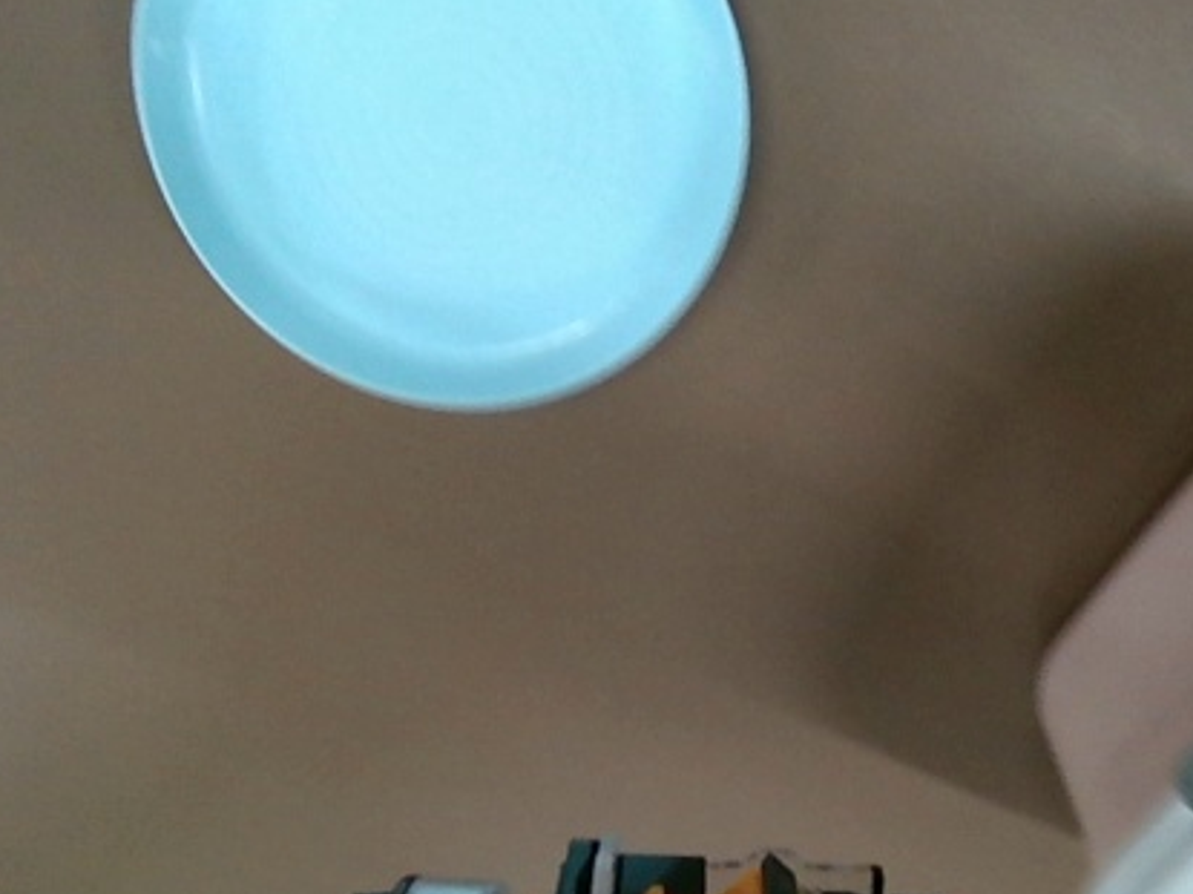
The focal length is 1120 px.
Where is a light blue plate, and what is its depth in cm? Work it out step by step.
Position in the image: (447, 84)
Edges: (145, 132), (748, 132)
Span in the image = 748 − 145 = 603 px
True span ≈ 18.6 cm
Distance = focal length × true span ÷ span in the image = 1120 × 18.6 ÷ 603 = 34.5 cm
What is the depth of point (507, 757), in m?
0.49
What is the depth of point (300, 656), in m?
0.46
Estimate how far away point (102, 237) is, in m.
0.37
